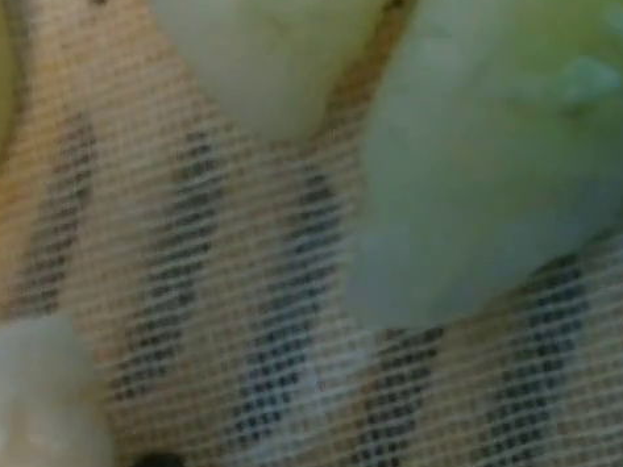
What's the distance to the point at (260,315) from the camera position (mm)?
~128 millimetres
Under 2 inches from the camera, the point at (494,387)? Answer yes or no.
No
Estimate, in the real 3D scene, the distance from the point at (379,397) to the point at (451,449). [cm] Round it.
~1 centimetre
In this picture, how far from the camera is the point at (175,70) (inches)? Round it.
~5 inches
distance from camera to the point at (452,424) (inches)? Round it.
~5 inches
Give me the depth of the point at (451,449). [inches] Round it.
~5 inches
